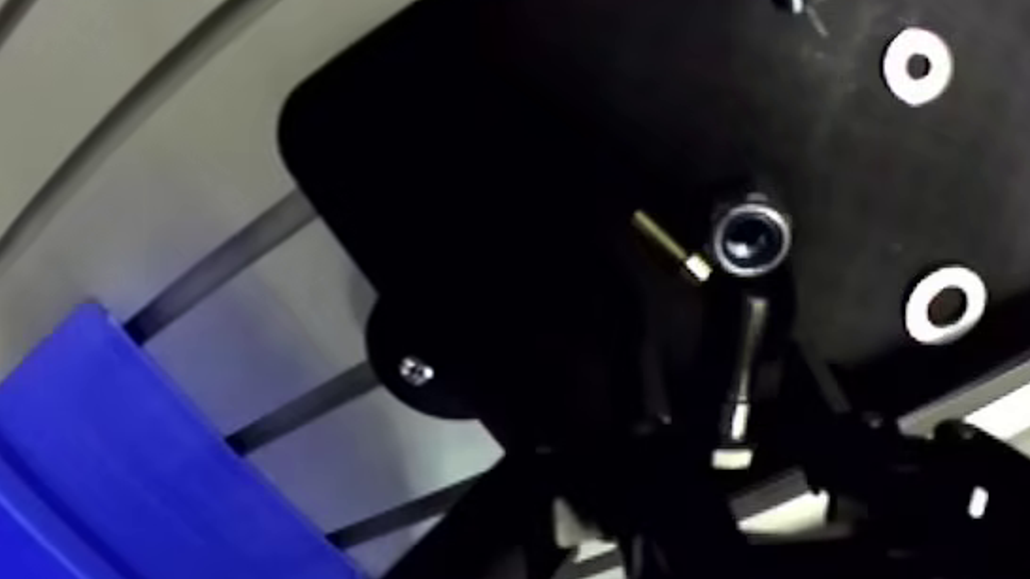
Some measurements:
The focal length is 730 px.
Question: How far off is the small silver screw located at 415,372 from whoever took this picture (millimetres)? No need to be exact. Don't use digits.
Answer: one hundred eighty-four millimetres

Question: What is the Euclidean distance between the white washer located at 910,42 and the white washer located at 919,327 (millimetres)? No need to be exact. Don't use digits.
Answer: seventy-five millimetres

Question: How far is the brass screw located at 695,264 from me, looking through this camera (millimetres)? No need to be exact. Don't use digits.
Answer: one hundred sixty-seven millimetres

